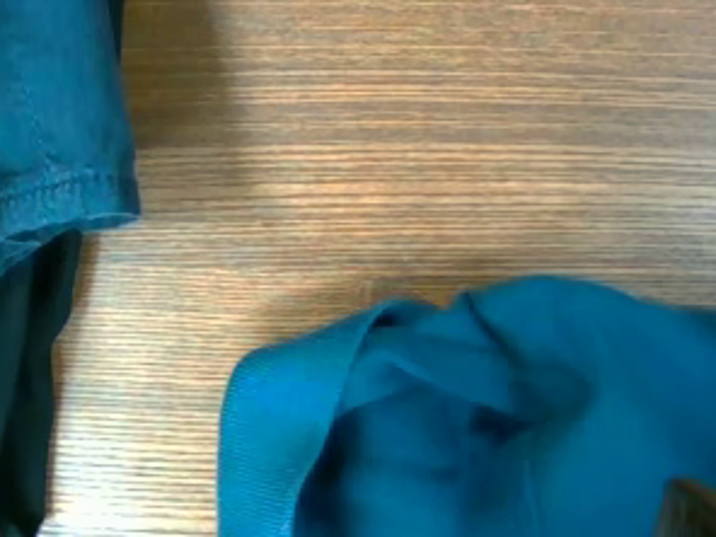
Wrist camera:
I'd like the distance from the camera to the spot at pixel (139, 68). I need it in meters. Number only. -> 0.260
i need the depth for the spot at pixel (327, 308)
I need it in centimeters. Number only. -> 27.7
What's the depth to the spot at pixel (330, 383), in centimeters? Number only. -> 24.7
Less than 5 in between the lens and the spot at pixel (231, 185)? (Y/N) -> N
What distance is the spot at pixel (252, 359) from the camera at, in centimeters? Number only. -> 26.3
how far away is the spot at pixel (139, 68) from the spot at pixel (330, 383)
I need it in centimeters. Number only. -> 12.4
